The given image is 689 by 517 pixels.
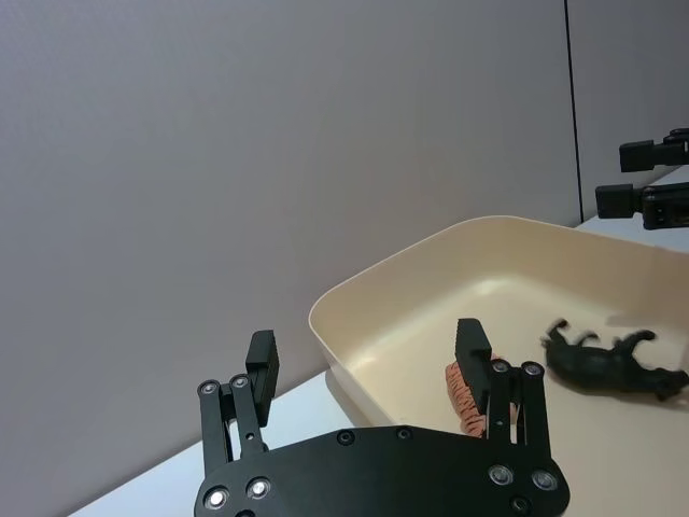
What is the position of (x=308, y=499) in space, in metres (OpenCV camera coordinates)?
(-0.009, 0.062, 0.105)

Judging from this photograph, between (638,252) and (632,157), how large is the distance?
84 mm

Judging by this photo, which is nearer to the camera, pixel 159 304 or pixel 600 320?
pixel 159 304

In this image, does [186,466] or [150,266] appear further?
[186,466]

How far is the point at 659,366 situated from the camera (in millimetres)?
317

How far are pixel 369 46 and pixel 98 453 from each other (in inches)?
15.75

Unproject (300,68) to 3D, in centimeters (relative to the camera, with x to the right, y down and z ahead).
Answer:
(-3.6, -14.5, 33.5)

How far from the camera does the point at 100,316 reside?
12.21 inches

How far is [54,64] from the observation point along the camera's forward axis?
26.0cm

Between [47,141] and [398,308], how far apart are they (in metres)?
0.319

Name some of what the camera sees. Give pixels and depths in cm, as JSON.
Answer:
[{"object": "black toy", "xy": [608, 367], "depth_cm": 29.9}]

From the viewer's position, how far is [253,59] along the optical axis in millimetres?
316

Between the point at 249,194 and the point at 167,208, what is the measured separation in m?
0.063

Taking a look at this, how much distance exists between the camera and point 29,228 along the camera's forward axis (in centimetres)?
27.5

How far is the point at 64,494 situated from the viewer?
33.0 centimetres

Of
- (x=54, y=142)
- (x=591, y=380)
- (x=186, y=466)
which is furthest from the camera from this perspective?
(x=186, y=466)

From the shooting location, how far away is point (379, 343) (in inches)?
16.43

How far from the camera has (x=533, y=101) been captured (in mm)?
465
